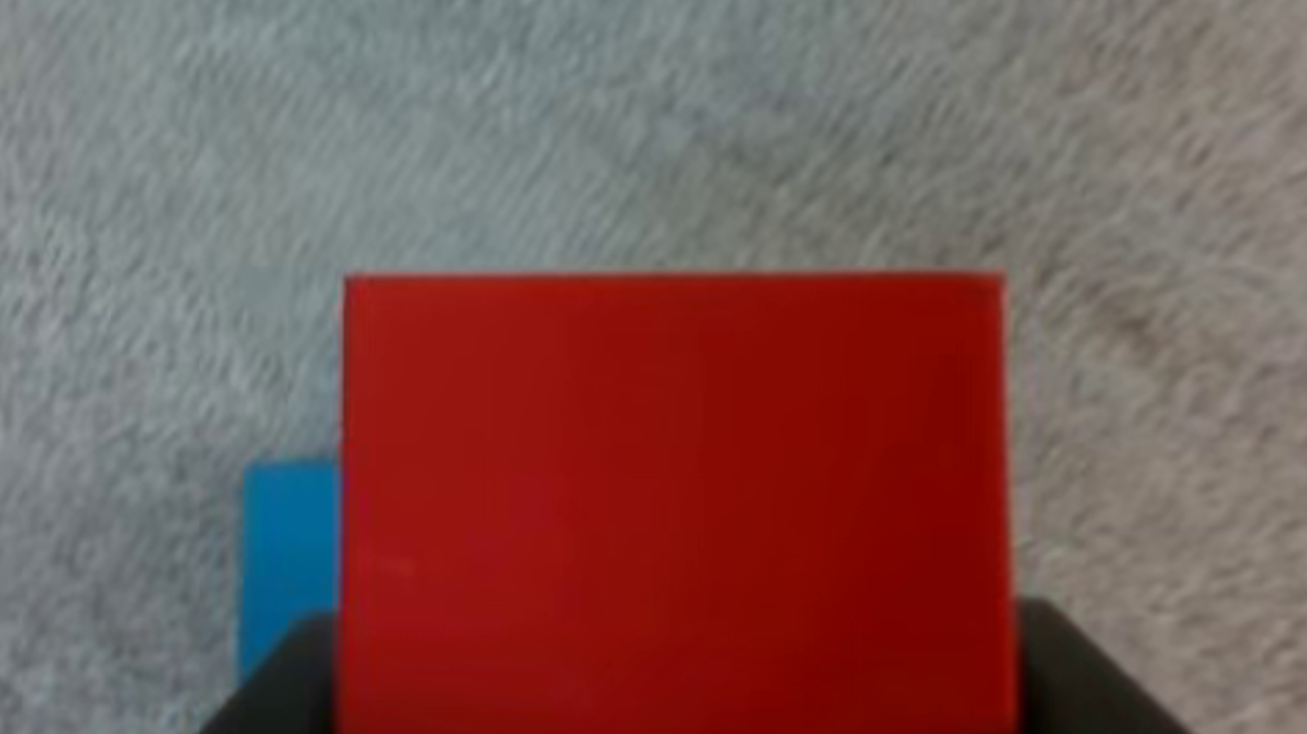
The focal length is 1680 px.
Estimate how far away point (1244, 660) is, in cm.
23.6
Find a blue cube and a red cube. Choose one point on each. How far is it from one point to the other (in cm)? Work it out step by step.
Blue cube: pixel (292, 558), depth ≈ 19.0 cm
Red cube: pixel (679, 569), depth ≈ 9.5 cm
Gap across the image ≈ 4.1 cm
Depth gap = 19.0 - 9.5 = 9.5 cm
Total distance = √(gap across the image² + depth gap²) = √(4.1² + 9.5²) = 10.3 cm
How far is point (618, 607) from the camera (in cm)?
9.5
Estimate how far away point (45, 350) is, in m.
0.23
